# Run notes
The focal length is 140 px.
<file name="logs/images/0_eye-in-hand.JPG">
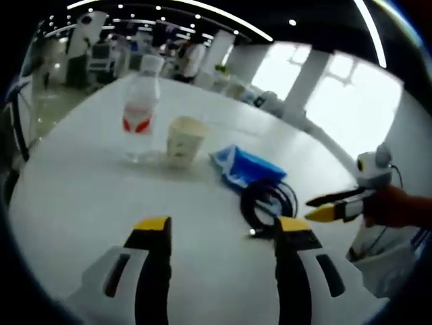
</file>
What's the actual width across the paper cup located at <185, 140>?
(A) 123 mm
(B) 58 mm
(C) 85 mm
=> (B) 58 mm
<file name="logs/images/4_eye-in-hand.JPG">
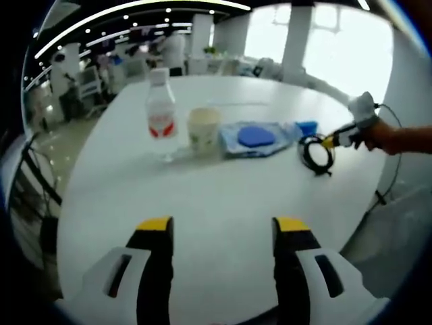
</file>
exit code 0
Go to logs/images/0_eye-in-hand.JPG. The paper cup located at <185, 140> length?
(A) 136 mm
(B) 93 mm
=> (B) 93 mm
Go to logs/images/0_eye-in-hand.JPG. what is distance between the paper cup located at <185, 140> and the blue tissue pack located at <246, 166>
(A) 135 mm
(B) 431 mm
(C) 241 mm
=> (A) 135 mm
